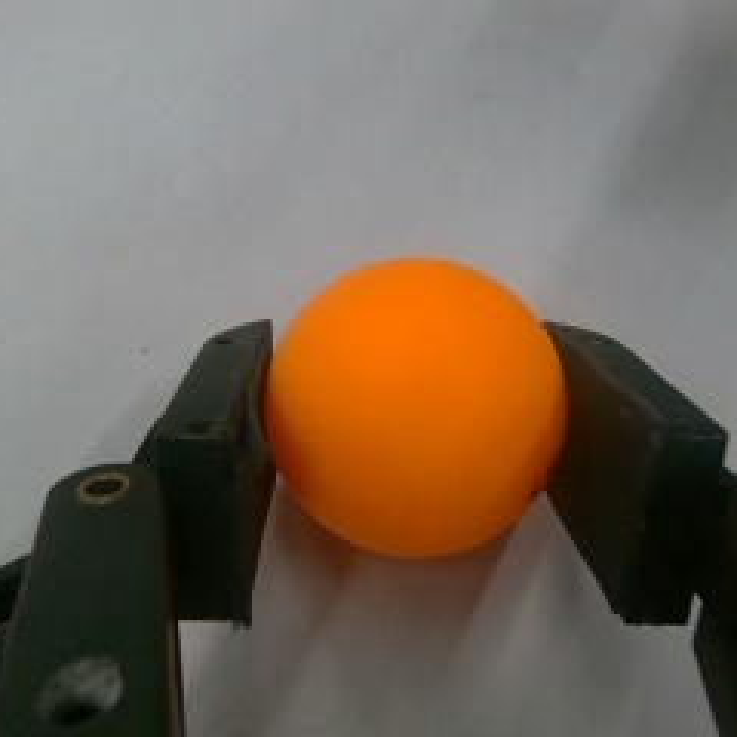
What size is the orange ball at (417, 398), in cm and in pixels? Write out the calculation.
Physical size ~ 3.4 cm
Edge pixels: (347, 540), (481, 273)
Apparent size = sqrt((481 - 347)**2 + (540 - 273)**2) = 299 px
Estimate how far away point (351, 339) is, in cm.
7.0
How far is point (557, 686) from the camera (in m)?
0.095
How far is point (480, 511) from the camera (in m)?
0.069
